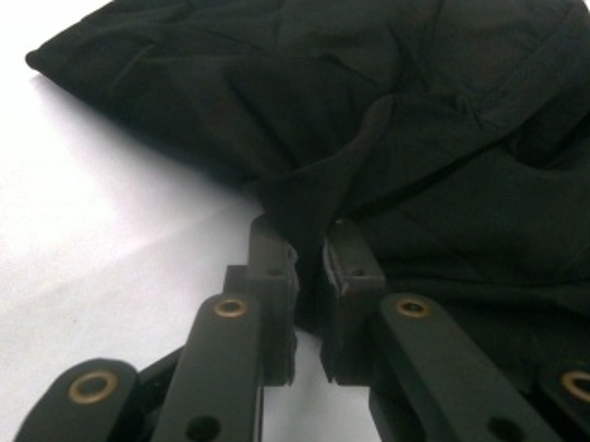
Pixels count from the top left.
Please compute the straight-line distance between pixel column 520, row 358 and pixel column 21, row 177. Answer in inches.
5.4
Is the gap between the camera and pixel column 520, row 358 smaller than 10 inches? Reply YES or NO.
YES.
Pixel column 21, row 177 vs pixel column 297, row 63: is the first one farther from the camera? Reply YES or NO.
NO.
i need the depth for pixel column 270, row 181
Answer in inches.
3.9
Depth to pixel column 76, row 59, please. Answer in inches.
3.8
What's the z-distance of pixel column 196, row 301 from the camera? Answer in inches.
3.9
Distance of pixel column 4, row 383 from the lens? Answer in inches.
3.1
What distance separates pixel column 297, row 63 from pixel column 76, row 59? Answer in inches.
2.4
